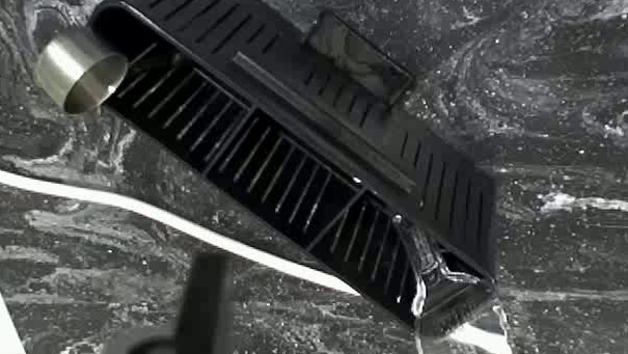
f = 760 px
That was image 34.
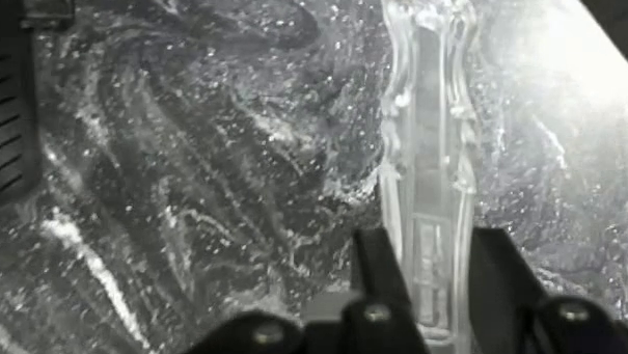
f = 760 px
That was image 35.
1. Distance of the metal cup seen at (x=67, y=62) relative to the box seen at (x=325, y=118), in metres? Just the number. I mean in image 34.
0.139
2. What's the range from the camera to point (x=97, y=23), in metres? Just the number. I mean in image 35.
0.395
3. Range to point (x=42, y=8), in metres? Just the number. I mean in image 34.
0.520
